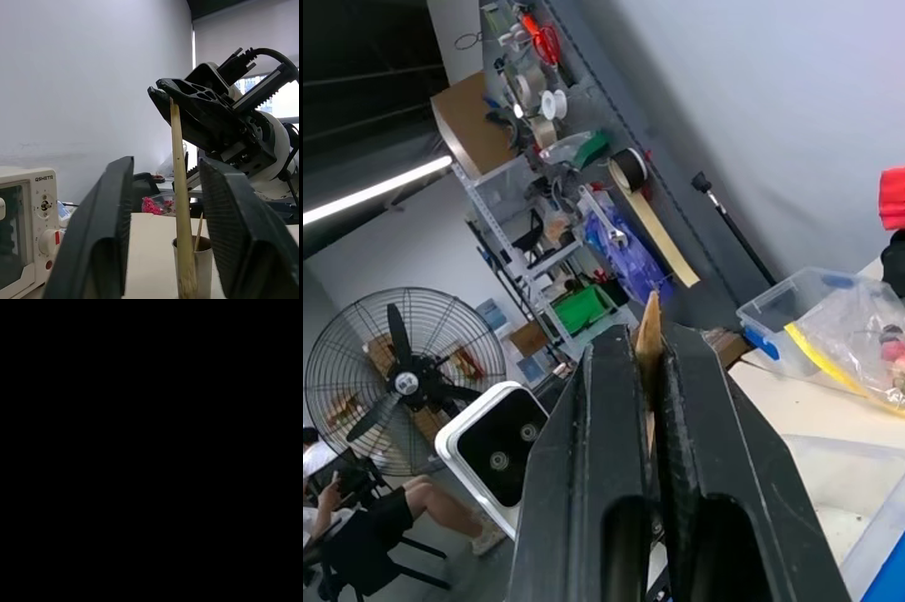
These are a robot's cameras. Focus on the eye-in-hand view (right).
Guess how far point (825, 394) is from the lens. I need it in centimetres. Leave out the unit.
53
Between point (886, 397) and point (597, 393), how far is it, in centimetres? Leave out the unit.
47
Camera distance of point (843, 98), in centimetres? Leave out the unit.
81
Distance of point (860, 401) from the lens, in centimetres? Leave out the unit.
49
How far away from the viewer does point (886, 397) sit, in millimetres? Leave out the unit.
449
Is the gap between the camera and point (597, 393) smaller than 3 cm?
No.
